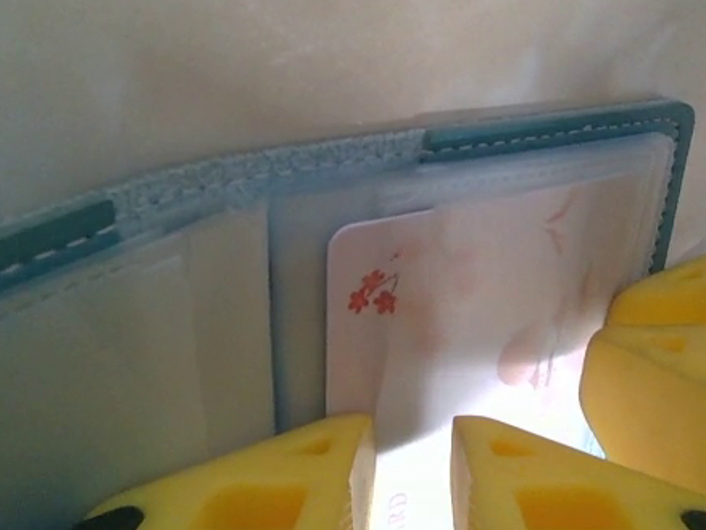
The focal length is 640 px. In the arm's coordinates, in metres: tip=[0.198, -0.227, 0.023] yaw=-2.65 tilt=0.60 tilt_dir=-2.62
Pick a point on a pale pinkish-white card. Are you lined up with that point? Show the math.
Pale pinkish-white card: at (468, 305)
Going straight down, the gripper lands at: (402, 436)
Gap right in the picture ≈ 0.012 m
Gap up in the picture ≈ 0.020 m
Picture right, in the arm's axes = (cos(yaw), sin(yaw)) = (cos(-2.65), sin(-2.65)) = (-0.882, -0.472)
Picture up, in the arm's axes = (-sin(yaw), cos(yaw)) = (0.472, -0.882)
Move = gap right * picture right + gap up * picture up = 0.012 * (-0.882, -0.472) + 0.020 * (0.472, -0.882) = (-0.001, -0.023) m
Target = tip + move = (0.198, -0.227) + (-0.001, -0.023) = (0.197, -0.250) m
Length of the move = sqrt((-0.001)^2 + (-0.023)^2) = 0.023 m
Lined up (within 0.02 m)? 0.023 >= 0.02, so no
